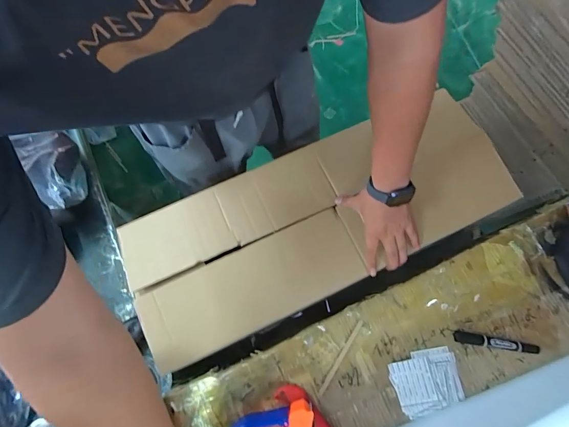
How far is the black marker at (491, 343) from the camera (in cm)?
59.0
